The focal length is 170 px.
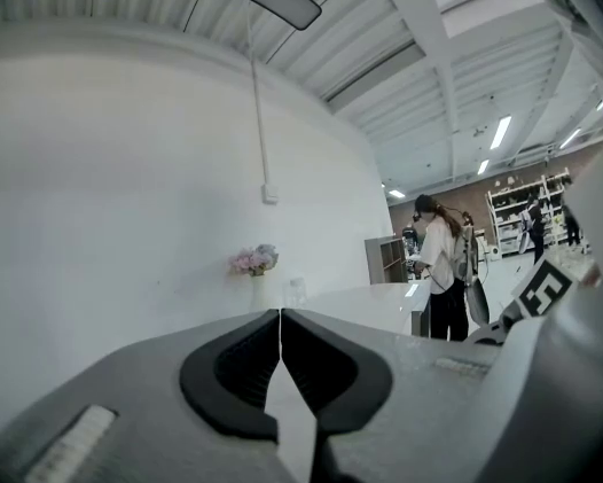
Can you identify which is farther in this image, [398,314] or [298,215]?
[298,215]

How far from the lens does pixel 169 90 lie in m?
0.501

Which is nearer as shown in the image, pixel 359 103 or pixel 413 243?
pixel 359 103

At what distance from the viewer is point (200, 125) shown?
0.619m

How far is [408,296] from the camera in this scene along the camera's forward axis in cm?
74.8

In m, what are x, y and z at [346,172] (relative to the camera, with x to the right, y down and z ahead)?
(0.437, -0.642, 1.538)

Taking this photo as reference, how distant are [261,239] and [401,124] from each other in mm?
2779

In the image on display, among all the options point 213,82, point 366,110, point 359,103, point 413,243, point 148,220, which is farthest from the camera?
point 413,243

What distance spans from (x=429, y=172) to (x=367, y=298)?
17.049 ft

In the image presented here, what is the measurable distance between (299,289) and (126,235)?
0.716 meters

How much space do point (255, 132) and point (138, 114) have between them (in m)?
0.604

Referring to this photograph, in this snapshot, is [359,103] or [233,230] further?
[359,103]

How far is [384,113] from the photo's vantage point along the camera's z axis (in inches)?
73.06

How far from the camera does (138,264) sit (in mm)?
429

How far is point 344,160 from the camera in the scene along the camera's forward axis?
1.567 meters

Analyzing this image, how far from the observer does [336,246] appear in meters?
1.221

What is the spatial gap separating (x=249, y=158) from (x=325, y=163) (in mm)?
706

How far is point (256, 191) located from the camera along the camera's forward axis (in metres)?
0.808

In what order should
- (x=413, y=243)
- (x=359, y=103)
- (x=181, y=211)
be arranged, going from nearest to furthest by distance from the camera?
(x=181, y=211) → (x=359, y=103) → (x=413, y=243)

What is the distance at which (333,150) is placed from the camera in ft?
4.711

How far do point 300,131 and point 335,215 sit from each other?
688 millimetres

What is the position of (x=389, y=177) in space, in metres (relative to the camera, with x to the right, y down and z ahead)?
(2.389, -1.679, 4.246)

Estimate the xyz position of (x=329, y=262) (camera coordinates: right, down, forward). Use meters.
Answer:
(0.185, 0.137, 1.138)
